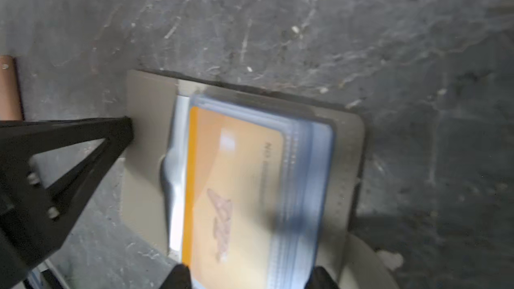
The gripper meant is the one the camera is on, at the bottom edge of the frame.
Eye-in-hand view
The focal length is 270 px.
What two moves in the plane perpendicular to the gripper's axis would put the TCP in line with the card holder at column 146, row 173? left by 7.5 centimeters and down by 2.7 centimeters
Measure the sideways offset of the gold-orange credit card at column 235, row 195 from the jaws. left by 0.9 centimeters
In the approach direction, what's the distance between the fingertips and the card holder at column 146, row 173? roughly 9.1 centimeters
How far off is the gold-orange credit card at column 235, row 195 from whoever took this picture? roughly 12.4 centimeters
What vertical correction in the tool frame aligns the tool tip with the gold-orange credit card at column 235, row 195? up by 0.5 centimeters
